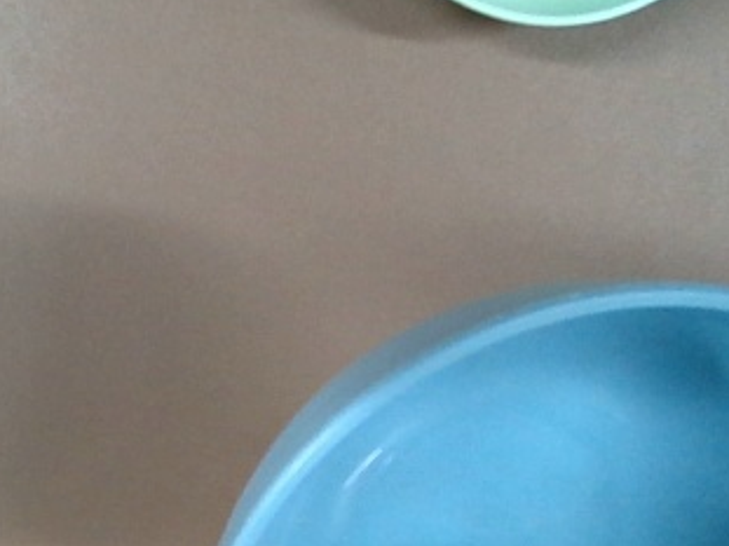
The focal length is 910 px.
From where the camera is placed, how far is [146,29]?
0.337 m

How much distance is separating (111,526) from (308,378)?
0.103m

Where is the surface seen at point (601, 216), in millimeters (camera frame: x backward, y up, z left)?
(-363, 21, -90)

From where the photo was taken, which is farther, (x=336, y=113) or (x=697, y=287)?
(x=336, y=113)

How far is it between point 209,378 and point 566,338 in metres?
0.212

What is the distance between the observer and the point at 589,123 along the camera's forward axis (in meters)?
0.358

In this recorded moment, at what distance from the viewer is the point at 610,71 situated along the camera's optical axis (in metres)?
0.356

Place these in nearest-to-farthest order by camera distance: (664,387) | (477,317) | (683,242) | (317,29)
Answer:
(477,317) < (664,387) < (317,29) < (683,242)

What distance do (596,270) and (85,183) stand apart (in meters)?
0.201

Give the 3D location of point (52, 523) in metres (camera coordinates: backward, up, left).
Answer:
(-0.360, -0.104, 0.129)

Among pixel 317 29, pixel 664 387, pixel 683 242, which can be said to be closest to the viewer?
pixel 664 387

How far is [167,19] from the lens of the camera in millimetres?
337

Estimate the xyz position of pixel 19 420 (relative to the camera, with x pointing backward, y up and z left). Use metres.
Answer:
(-0.352, -0.060, 0.140)

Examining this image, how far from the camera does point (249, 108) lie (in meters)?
0.345

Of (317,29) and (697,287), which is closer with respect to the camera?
(697,287)

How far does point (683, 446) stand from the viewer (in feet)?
0.601

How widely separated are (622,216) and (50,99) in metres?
0.223

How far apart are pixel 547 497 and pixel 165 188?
0.209 metres

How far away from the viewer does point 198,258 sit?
35.1cm

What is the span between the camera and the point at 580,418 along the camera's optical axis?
183 mm

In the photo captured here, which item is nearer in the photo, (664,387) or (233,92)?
(664,387)

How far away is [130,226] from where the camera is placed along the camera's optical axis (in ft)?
1.137

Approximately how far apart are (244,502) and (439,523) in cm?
6.5
